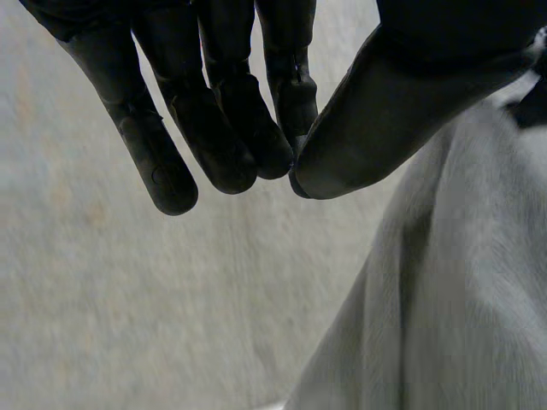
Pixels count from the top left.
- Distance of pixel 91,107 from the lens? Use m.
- around 0.596 m
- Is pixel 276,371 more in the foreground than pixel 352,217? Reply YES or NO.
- YES
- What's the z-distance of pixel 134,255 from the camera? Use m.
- around 0.595 m
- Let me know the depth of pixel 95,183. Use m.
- around 0.584 m
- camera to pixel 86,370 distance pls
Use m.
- around 0.541 m
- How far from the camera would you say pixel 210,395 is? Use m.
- around 0.614 m
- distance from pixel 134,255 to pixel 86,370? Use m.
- around 0.196 m
